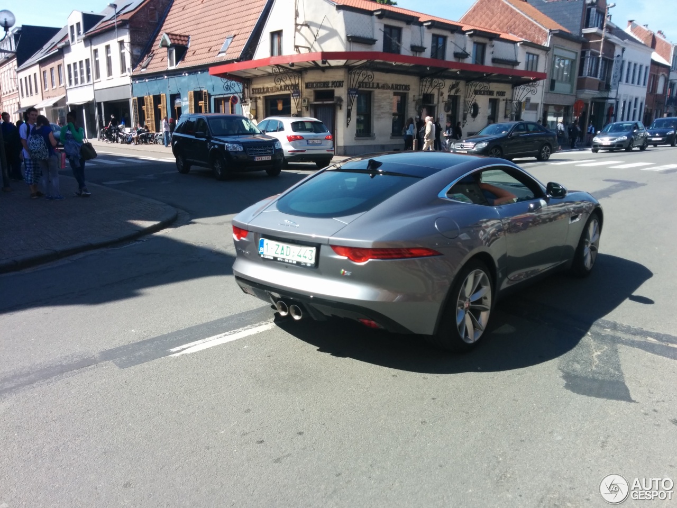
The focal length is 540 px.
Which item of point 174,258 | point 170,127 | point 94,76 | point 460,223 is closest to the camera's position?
point 460,223

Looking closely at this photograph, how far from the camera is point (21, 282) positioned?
6281 mm

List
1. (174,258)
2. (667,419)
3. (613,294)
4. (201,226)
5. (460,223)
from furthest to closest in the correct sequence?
1. (201,226)
2. (174,258)
3. (613,294)
4. (460,223)
5. (667,419)

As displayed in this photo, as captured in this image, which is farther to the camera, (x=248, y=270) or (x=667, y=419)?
(x=248, y=270)

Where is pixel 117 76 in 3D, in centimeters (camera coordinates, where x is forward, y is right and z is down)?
(3791, -1568, -1253)

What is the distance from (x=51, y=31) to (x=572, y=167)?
193 ft

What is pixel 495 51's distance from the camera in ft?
103

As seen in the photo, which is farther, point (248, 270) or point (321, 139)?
point (321, 139)

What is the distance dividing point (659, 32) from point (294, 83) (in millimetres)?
63596

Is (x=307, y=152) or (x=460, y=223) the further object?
(x=307, y=152)

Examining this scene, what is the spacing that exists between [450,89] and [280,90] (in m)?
9.15

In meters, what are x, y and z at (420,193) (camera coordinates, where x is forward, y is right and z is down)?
(3.98, 0.61, -0.45)

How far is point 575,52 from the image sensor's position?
40750mm

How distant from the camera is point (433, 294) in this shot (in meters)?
3.65

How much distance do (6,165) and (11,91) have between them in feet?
189

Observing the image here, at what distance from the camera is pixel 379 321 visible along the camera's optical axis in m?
3.59

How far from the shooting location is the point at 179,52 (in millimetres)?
32875

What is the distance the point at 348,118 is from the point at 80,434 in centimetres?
2189

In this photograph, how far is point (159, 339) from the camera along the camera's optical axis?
445 centimetres

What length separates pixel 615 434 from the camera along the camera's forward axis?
3.06 metres

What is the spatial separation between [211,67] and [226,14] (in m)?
4.78

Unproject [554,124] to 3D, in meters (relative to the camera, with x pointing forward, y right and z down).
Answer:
(40.38, 16.30, -9.76)

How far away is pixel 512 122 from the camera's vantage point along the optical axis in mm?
19984
